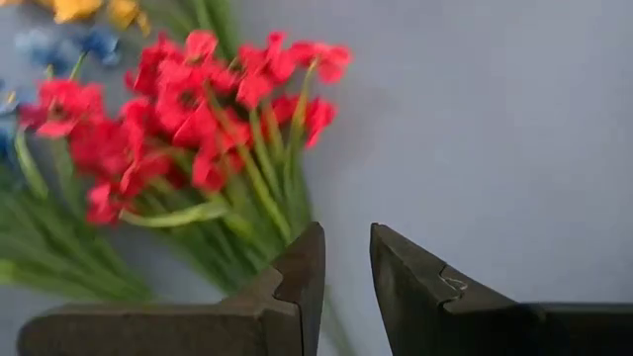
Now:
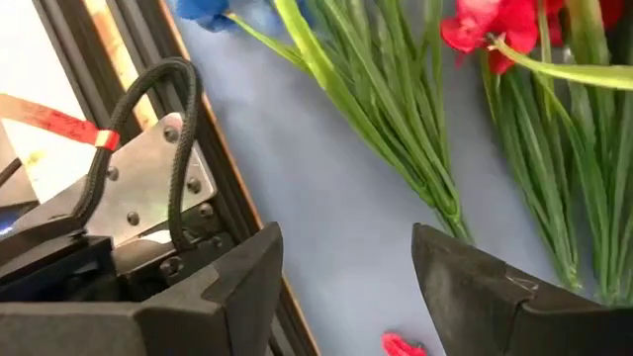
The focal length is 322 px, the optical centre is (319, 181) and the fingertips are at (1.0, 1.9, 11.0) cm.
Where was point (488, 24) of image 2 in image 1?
[116, 200]
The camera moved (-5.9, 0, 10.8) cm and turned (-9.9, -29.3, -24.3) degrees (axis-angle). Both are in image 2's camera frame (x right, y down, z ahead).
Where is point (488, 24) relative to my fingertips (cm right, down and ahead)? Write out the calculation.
In image 1: (116, 200)
Lens distortion: small
With the camera's turn undone = (116, 200) rotated by (9.9, 29.3, 24.3) degrees = (316, 104)
Shift in x = 316 - 488 = -172 px
Pixels from centre = 316 - 319 = -3 px
Depth = (focal length × move right - pixels from centre × move ahead) / shift = (322 × (-5.9) - (-3) × 10.8) / (-172) = (-1899.8 - (-32.4)) / (-172) = -1867.4 / (-172) = 10.9 cm
Right of the camera = (x - centre x) × depth / focal length = (488 - 319) × 10.9 / 322 = 5.7 cm
Down from the camera = (y - centre y) × depth / focal length = (24 - 181) × 10.9 / 322 = -5.3 cm
Offset = (right, down, depth) - fingertips = (5.7, -5.3, 10.9) - (1.0, 1.9, 11.0) = (4.7, -7.2, -0.1) cm
Between the fingers? no
